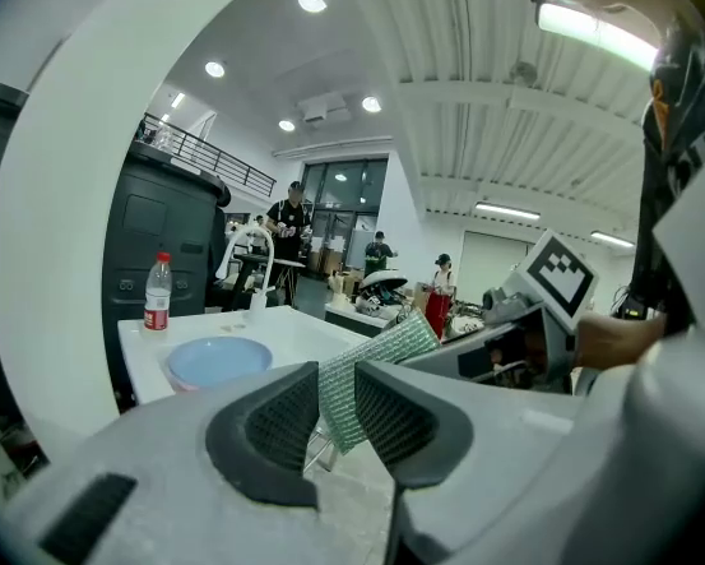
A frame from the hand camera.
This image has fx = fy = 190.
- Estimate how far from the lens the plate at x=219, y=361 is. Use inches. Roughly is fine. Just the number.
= 17
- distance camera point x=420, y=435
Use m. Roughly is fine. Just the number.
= 0.06
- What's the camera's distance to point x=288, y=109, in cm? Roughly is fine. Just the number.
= 424
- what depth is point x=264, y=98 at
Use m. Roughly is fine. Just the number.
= 3.74
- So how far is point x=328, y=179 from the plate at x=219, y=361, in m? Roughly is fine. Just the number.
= 6.94
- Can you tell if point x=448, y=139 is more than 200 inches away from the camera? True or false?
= False
